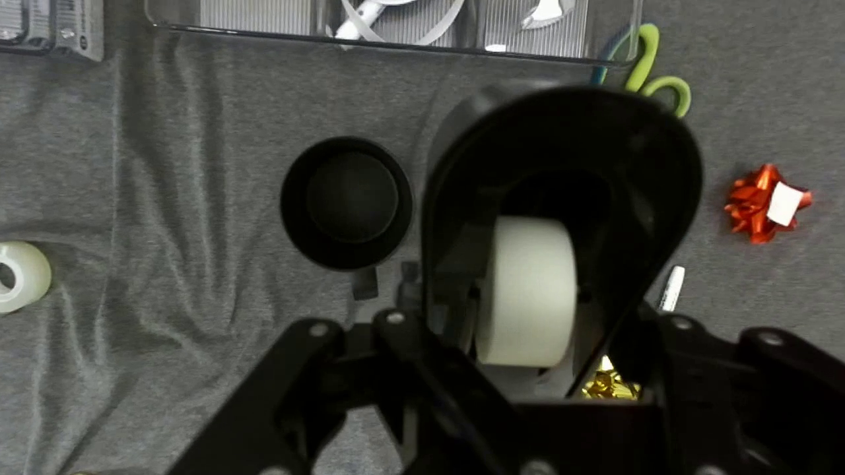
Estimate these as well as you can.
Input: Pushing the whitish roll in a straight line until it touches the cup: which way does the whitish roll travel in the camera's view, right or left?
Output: left
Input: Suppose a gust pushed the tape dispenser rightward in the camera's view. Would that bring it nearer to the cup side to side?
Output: no
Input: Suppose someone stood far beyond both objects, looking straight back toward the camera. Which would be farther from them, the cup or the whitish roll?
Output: the whitish roll
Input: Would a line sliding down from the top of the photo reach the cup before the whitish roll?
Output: yes
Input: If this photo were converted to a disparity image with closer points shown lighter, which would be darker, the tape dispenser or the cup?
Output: the cup
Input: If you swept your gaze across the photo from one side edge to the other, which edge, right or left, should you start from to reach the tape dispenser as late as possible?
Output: left
